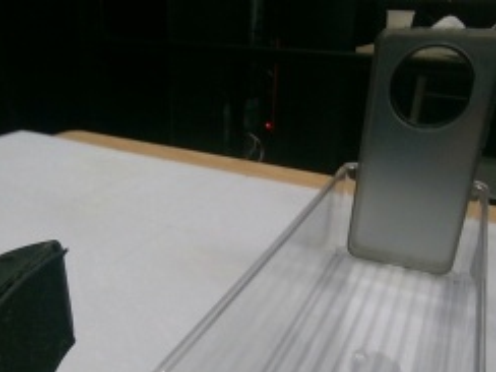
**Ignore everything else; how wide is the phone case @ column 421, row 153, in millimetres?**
Looks like 78mm.

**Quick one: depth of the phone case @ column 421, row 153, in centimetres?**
The phone case @ column 421, row 153 sits about 30.9cm away.

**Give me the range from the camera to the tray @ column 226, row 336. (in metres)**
It's about 0.193m away.

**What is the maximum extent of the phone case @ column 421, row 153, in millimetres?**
Around 168mm long.

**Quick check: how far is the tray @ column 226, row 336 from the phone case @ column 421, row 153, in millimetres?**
Roughly 203mm in a straight line.

